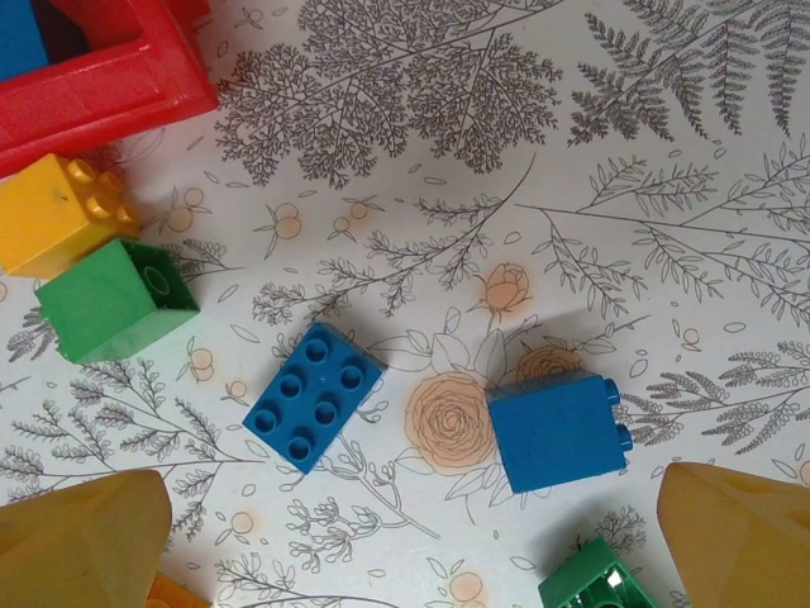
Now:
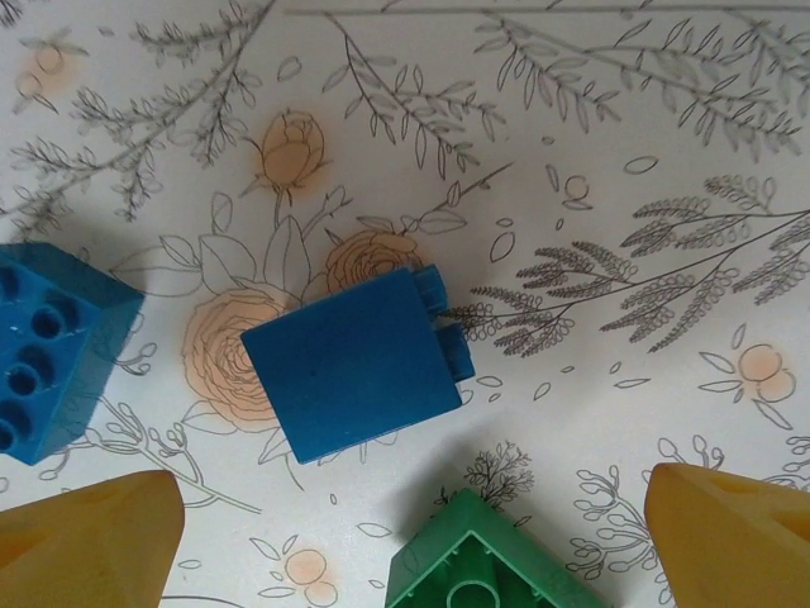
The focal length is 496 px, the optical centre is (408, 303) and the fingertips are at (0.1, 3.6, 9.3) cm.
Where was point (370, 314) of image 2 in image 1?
[575, 401]
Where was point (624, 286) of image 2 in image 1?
[720, 406]
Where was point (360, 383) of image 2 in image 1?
[562, 444]
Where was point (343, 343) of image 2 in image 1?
[556, 416]
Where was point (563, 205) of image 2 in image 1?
[681, 346]
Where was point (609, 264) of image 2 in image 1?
[710, 389]
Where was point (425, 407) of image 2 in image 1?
[601, 466]
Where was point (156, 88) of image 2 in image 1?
[424, 237]
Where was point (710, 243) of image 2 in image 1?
[780, 384]
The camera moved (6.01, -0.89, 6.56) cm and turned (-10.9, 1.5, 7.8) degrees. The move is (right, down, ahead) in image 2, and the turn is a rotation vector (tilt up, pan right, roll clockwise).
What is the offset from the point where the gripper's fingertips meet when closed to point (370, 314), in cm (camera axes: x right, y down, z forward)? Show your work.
Same point in image 1: (575, 401)
Lens distortion: small
Without the rotation = (575, 401) rotated by (10.9, -1.5, -7.8) degrees = (563, 283)
Shift in x = 563 - 370 = 193 px
Pixels from centre = 563 - 408 = 155 px
Depth = (focal length * move right - pixels from centre * move ahead) / shift = (496 * 6.01 - 155 * 6.56) / 193 = (2980.96 - 1016.8) / 193 = 1964.16 / 193 = 10.2 cm
Right of the camera = (x - centre x) * depth / focal length = (370 - 408) * 10.2 / 496 = -0.8 cm
Down from the camera = (y - centre y) * depth / focal length = (314 - 303) * 10.2 / 496 = 0.2 cm
From the fingertips = (right, down, depth) - fingertips = (-0.8, 0.2, 10.2) - (0.1, 3.6, 9.3) = (-0.9, -3.4, 0.9) cm
Would the fingertips close on that exact spot? no
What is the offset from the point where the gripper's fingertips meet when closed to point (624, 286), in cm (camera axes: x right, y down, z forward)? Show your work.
Same point in image 1: (720, 406)
Lens distortion: small
Without the rotation = (720, 406) rotated by (10.9, -1.5, -7.8) degrees = (703, 269)
Shift in x = 703 - 624 = 79 px
Pixels from centre = 703 - 408 = 295 px
Depth = (focal length * move right - pixels from centre * move ahead) / shift = (496 * 6.01 - 295 * 6.56) / 79 = (2980.96 - 1935.2) / 79 = 1045.76 / 79 = 13.2 cm
Right of the camera = (x - centre x) * depth / focal length = (624 - 408) * 13.2 / 496 = 5.7 cm
Down from the camera = (y - centre y) * depth / focal length = (286 - 303) * 13.2 / 496 = -0.5 cm
From the fingertips = (right, down, depth) - fingertips = (5.7, -0.5, 13.2) - (0.1, 3.6, 9.3) = (5.6, -4.1, 3.9) cm
Would the fingertips close on that exact spot? no
